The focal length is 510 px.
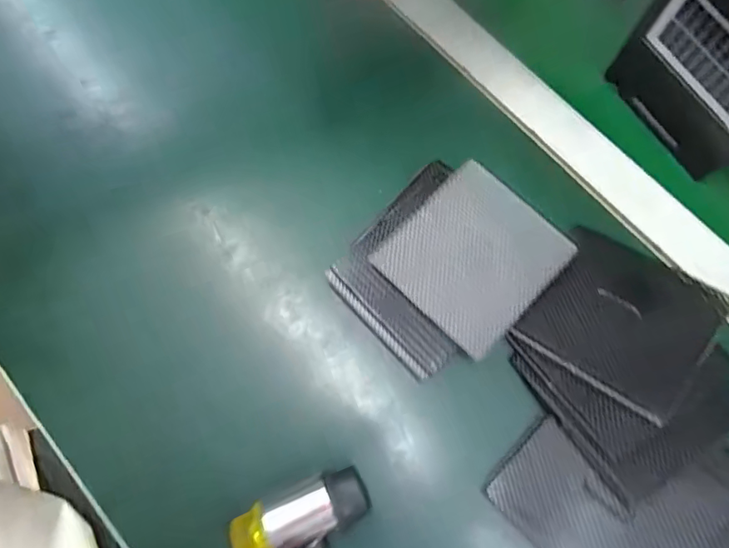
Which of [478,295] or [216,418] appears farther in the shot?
[216,418]

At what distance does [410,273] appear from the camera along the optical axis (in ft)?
1.13

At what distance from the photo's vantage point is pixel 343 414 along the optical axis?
1.535 ft

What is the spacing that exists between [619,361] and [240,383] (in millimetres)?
321

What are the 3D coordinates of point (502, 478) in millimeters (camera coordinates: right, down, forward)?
(89, 132, 327)

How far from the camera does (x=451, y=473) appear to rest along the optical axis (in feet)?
1.35

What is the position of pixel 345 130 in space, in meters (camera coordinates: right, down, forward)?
(-0.020, -0.152, 0.542)

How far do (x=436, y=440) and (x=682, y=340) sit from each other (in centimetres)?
20.8

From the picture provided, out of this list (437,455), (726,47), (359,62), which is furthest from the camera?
(359,62)

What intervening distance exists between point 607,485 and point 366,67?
0.42 m

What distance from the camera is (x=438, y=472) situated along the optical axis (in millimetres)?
417

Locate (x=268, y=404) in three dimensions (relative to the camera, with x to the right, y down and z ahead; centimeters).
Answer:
(-8.9, 12.1, 47.5)

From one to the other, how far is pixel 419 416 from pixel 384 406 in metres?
0.03

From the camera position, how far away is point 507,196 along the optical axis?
0.36m

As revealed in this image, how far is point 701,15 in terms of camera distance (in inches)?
12.72

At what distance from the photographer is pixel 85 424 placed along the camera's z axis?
418 millimetres

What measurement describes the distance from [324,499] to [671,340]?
0.23 meters

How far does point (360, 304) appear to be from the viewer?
347 mm

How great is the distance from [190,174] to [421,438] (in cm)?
36.9

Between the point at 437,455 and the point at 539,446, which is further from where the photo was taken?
the point at 437,455

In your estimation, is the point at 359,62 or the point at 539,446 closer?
the point at 539,446

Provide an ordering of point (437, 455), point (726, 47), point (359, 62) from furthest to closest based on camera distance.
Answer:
point (359, 62) > point (437, 455) > point (726, 47)

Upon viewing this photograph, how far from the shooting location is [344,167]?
0.55 m
